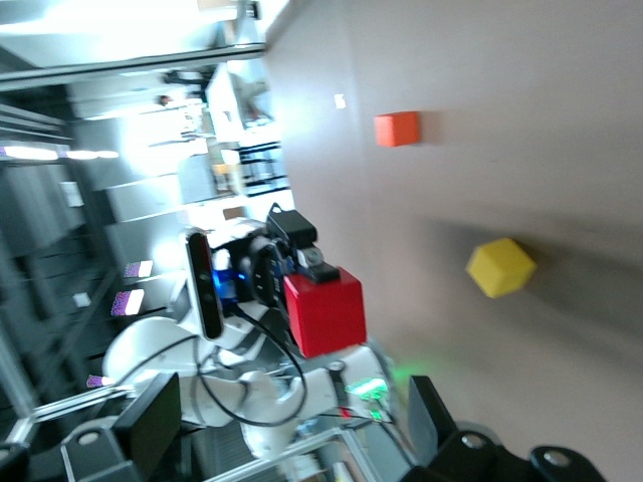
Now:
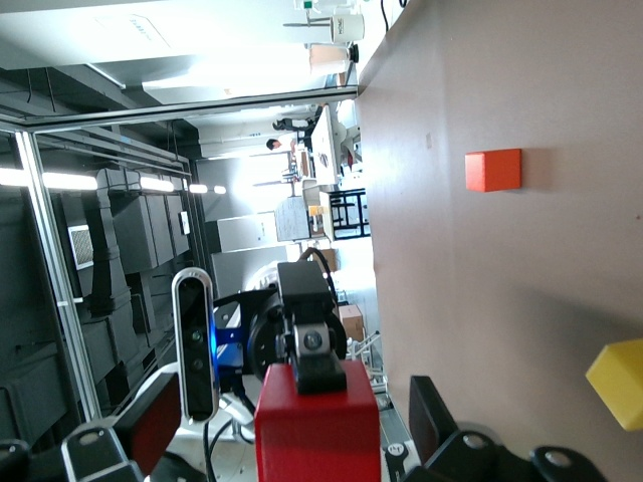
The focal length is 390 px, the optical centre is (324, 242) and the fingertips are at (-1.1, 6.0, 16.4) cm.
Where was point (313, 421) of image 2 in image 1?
[327, 295]
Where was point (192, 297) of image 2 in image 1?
[198, 248]
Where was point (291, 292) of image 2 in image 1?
[291, 230]
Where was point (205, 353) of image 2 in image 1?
[212, 289]
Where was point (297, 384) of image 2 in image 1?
[314, 278]
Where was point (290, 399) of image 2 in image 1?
[311, 287]
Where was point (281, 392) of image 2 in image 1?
[303, 284]
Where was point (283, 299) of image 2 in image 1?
[287, 236]
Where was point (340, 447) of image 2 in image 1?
[342, 307]
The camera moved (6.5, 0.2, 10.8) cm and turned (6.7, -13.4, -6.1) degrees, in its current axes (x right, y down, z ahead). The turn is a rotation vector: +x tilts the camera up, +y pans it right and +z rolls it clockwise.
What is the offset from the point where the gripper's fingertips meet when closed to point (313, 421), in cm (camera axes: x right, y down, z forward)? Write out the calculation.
Same point in image 1: (327, 295)
Lens distortion: small
Without the rotation = (327, 295) rotated by (-6.7, 13.4, 6.1) degrees = (413, 350)
Disparity in x = 413 - 313 = 100 px
Pixels from centre = 413 - 324 = 89 px
Depth = (focal length * move right - pixels from centre * move ahead) / disparity = (390 * 6.5 - 89 * 10.8) / 100 = (2535 - 961.2) / 100 = 1573.8 / 100 = 15.7 cm
Right of the camera = (x - centre x) * depth / focal length = (313 - 324) * 15.7 / 390 = -0.4 cm
Down from the camera = (y - centre y) * depth / focal length = (421 - 242) * 15.7 / 390 = 7.2 cm
Offset = (right, down, depth) - fingertips = (-0.4, 7.2, 15.7) - (-1.1, 6.0, 16.4) = (0.7, 1.2, -0.7) cm
Is that point where the fingertips would close? maybe
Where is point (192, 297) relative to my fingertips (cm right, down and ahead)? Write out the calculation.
Same point in image 1: (198, 248)
Lens distortion: small
Without the rotation = (198, 248) rotated by (-6.7, 13.4, 6.1) degrees = (290, 284)
Disparity in x = 290 - 192 = 98 px
Pixels from centre = 290 - 324 = -34 px
Depth = (focal length * move right - pixels from centre * move ahead) / disparity = (390 * 6.5 - (-34) * 10.8) / 98 = (2535 - (-367.2)) / 98 = 2902.2 / 98 = 29.6 cm
Right of the camera = (x - centre x) * depth / focal length = (192 - 324) * 29.6 / 390 = -10.0 cm
Down from the camera = (y - centre y) * depth / focal length = (297 - 242) * 29.6 / 390 = 4.2 cm
Offset = (right, down, depth) - fingertips = (-10.0, 4.2, 29.6) - (-1.1, 6.0, 16.4) = (-8.9, -1.8, 13.2) cm
Is that point where the fingertips would close? no
